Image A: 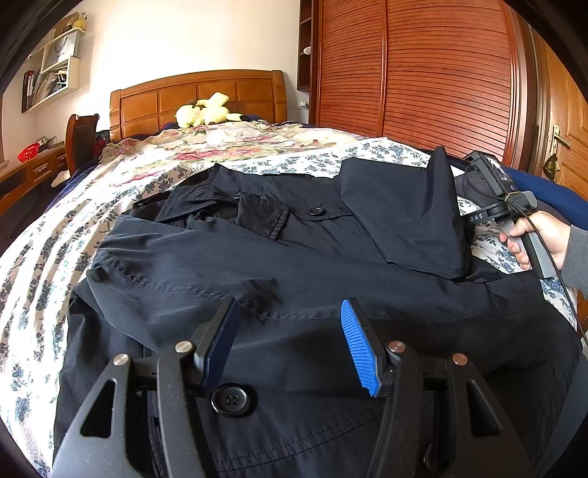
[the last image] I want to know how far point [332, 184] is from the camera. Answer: 40.3 centimeters.
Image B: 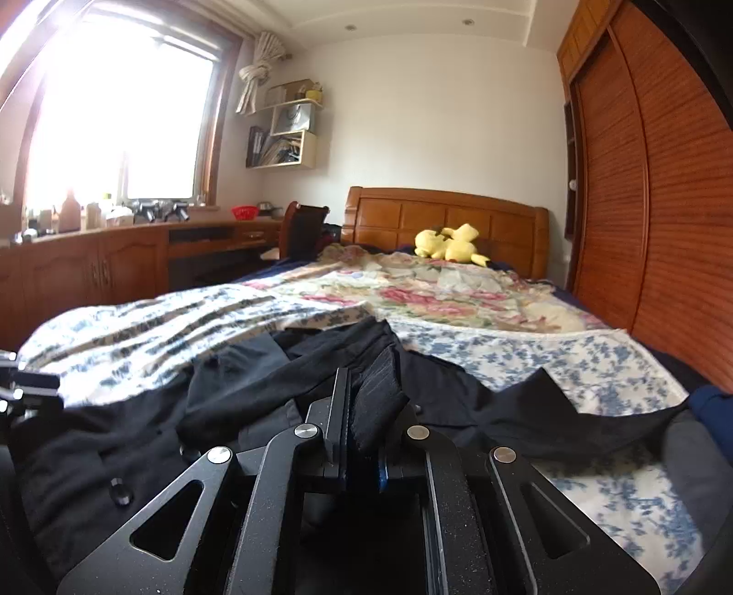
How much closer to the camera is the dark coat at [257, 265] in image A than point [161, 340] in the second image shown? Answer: 25.1 centimeters.
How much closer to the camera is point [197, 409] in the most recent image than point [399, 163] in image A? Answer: 35.1 centimeters.
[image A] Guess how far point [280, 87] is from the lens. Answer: 160.8 centimeters.
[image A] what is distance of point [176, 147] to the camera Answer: 104.9 centimeters.
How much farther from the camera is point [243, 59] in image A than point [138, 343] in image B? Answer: 94.2 centimeters.
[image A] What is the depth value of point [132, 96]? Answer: 111.7 centimeters.
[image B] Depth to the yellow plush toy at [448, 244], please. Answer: 164.3 centimeters.
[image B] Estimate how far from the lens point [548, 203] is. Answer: 158.0 centimeters.
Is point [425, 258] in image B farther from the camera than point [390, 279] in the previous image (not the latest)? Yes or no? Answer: Yes.
